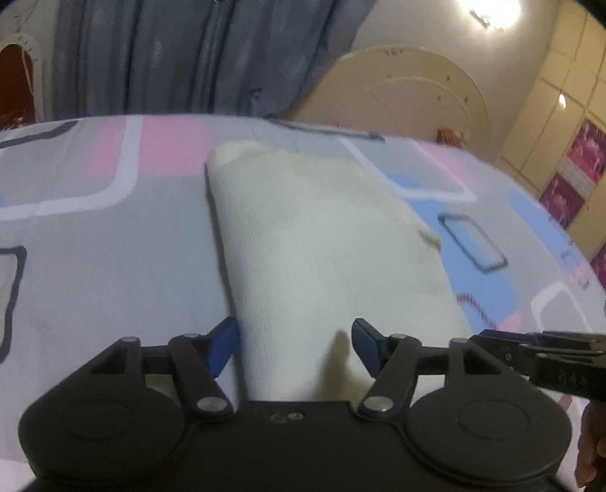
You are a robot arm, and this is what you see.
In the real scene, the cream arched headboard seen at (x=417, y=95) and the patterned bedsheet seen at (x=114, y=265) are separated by 1761 millimetres, point to point.
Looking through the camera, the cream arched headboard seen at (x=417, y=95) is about 1373 millimetres away.
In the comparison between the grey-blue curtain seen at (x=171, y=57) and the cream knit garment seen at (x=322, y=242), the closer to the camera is the cream knit garment.
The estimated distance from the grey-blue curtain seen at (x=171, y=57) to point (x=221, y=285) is 1161 millimetres.
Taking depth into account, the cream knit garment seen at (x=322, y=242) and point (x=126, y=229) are 154 millimetres apart.
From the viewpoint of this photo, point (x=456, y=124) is 1621 millimetres away.
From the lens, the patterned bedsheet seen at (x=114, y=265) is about 171 millimetres away.
